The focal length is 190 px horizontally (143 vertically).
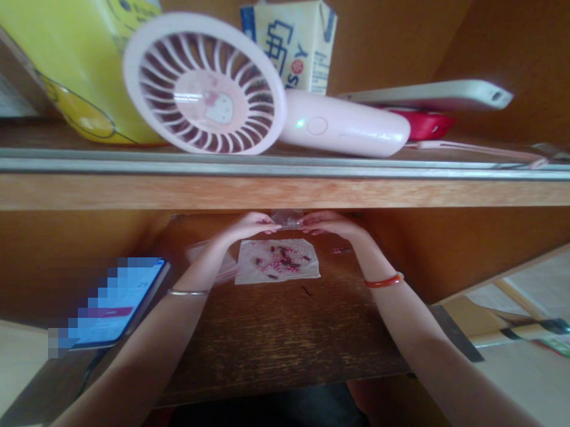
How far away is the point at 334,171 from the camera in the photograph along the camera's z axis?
0.092 meters

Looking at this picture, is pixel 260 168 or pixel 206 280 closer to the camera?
pixel 260 168

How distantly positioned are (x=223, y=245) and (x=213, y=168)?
0.250m

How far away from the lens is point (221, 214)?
561mm

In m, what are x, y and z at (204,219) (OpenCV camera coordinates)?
(-0.220, 0.021, 0.537)

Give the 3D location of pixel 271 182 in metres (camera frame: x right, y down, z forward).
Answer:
(-0.006, -0.020, 0.092)

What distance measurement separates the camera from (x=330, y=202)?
0.104 meters

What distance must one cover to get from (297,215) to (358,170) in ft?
1.049

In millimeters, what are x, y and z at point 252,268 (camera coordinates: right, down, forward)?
(-66, 154, 399)

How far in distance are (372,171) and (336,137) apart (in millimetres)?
32

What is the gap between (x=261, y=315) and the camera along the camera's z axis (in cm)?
32.2

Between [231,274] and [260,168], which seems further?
[231,274]

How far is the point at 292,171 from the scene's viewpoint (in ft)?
0.298

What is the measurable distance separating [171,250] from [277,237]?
0.236 metres

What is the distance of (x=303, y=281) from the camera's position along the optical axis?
14.75 inches

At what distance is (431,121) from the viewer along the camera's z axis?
16.2 cm

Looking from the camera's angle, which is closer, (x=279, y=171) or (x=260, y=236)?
(x=279, y=171)

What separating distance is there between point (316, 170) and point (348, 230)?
0.889 ft

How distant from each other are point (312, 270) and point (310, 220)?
0.140m

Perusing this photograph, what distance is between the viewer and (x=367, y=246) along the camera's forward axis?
31.5cm

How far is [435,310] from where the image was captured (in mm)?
323

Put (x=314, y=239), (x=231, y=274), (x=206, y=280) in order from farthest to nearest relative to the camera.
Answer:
1. (x=314, y=239)
2. (x=231, y=274)
3. (x=206, y=280)

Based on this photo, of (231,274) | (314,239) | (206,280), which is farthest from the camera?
(314,239)
